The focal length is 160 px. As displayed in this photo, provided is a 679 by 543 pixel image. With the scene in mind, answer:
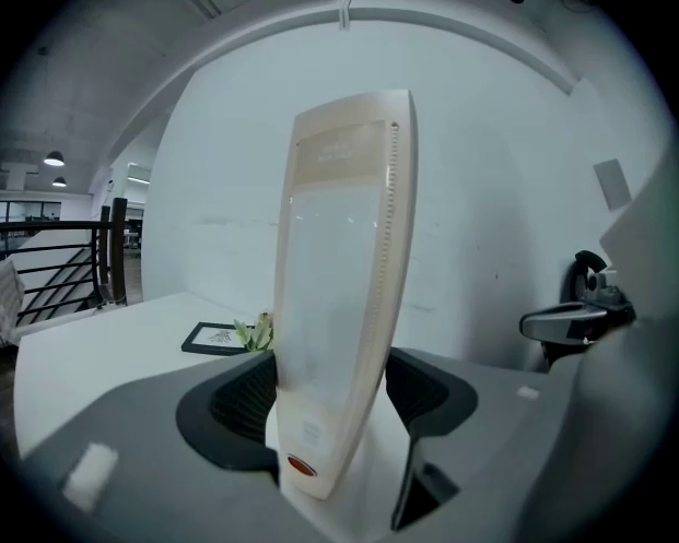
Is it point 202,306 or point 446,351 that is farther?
point 202,306

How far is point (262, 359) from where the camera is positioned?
73mm

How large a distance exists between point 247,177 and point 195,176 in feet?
0.996

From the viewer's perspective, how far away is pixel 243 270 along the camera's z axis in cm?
44.9

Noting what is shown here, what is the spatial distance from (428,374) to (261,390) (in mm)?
78

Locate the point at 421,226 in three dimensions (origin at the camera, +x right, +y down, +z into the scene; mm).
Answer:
(195, -106, 362)

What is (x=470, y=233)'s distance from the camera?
1.125ft

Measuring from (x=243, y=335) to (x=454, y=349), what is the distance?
523mm

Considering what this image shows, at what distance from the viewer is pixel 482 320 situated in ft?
1.160

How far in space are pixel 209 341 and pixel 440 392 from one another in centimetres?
40.6

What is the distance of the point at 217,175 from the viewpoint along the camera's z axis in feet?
1.455

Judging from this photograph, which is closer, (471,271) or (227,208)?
(471,271)

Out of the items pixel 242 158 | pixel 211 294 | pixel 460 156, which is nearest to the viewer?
pixel 460 156

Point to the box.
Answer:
(342, 268)

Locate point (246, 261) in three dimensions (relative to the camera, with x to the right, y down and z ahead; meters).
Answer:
(-0.274, -0.029, 0.445)

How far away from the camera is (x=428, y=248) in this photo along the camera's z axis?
0.365 meters

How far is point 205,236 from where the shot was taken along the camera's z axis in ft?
1.548

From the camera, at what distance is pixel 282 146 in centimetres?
39.6
